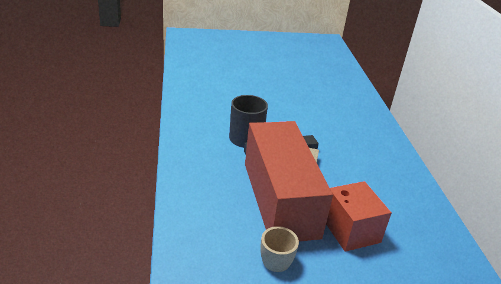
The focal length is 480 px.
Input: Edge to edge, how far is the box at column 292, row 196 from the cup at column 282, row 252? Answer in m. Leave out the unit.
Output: 0.007
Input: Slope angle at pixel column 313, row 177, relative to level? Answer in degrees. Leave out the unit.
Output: 0
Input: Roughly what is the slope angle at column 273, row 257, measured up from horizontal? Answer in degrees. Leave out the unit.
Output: 88
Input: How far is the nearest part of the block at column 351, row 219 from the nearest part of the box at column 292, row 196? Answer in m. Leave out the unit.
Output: 0.017
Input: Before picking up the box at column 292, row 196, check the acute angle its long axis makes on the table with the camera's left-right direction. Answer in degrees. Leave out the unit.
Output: 78
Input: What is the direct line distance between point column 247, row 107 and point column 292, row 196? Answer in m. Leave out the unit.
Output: 0.362
